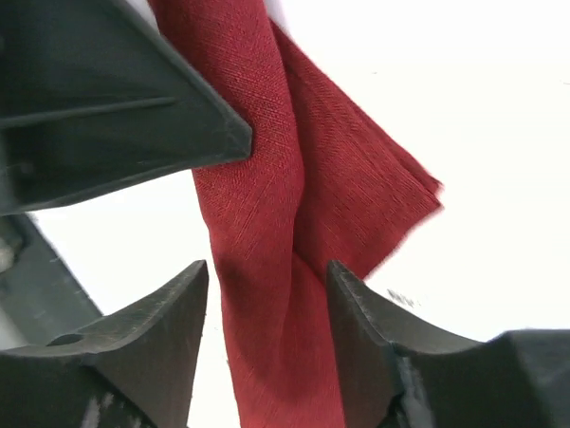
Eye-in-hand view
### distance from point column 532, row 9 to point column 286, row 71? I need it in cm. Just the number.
8.9

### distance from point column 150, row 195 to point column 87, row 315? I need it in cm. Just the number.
13.1

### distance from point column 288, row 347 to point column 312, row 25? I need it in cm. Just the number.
13.9

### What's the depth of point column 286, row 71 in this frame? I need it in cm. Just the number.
16.0

